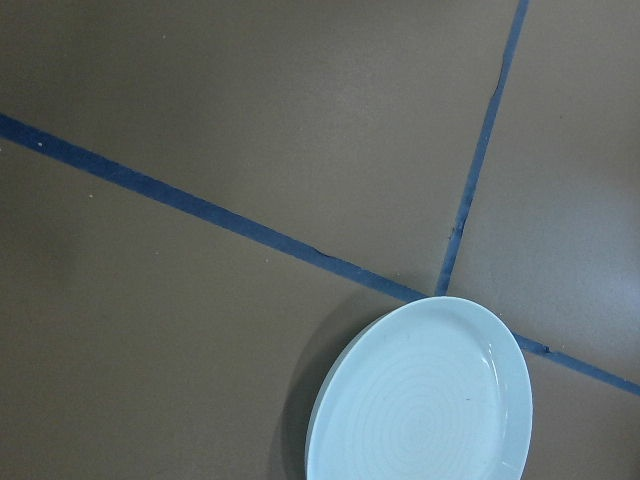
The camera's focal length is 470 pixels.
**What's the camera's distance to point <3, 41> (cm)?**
About 20.5 centimetres from the camera.

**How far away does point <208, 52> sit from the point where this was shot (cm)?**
Its depth is about 24.8 centimetres.

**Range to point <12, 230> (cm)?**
That's 20.8 centimetres.

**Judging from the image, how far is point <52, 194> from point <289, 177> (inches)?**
Around 4.8 inches, point to point.

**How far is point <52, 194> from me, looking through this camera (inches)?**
That's 8.5 inches.

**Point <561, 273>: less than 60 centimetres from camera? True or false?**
true

